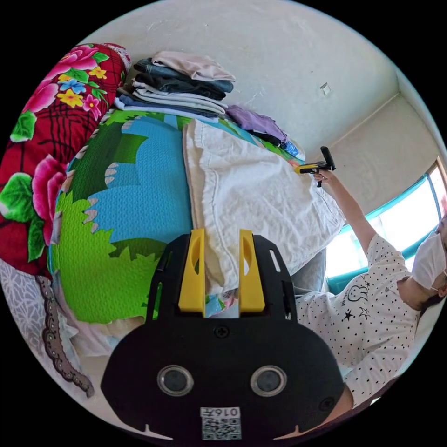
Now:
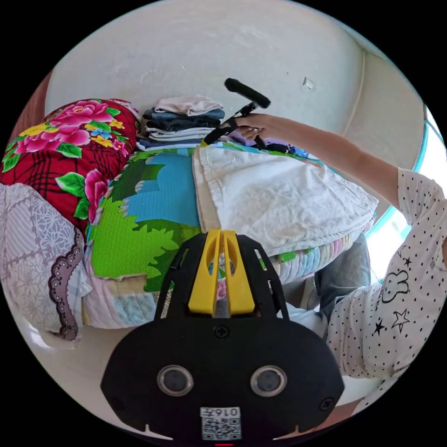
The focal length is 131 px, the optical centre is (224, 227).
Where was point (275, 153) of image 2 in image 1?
[270, 147]
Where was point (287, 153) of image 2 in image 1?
[279, 148]
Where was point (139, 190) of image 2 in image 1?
[111, 181]
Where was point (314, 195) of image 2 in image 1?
[300, 211]
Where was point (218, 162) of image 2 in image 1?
[214, 148]
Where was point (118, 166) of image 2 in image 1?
[84, 136]
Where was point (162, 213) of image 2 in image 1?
[147, 225]
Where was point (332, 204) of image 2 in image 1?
[311, 220]
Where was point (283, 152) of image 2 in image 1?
[276, 145]
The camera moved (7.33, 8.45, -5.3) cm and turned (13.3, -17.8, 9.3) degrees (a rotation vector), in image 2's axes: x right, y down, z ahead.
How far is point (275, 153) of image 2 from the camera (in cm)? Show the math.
In image 1: (270, 147)
Lens distortion: too large to triangulate
Depth ≈ 71.5 cm
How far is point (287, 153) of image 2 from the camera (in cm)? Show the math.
In image 1: (279, 148)
Lens distortion: too large to triangulate
Depth ≈ 78.4 cm
